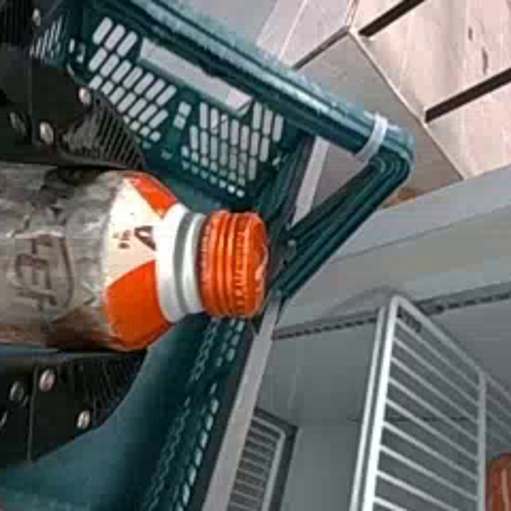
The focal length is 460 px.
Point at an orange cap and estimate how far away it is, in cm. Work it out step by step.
Position in the image: (235, 237)
Opposite edges: (234, 213), (234, 316)
Apparent span = 316 - 213 = 103 px
True span ~ 3.7 cm
Depth = focal length * true span / apparent span = 460 * 3.7 / 103 = 16.5 cm
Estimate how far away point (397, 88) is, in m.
1.010
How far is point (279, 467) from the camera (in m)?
0.815
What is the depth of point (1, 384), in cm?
11.5
